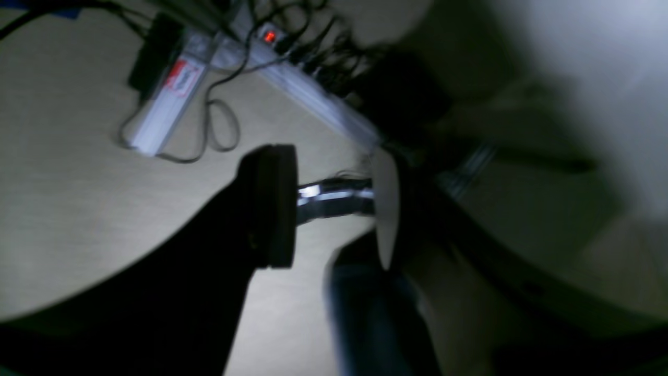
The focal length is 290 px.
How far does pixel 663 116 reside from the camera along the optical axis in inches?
6.04

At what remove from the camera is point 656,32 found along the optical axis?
0.13 metres

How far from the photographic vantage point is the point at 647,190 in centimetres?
17.6

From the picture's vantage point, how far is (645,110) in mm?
153

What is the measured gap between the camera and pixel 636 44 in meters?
0.14

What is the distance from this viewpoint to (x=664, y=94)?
14.7 centimetres

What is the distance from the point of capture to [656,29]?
13.2 centimetres
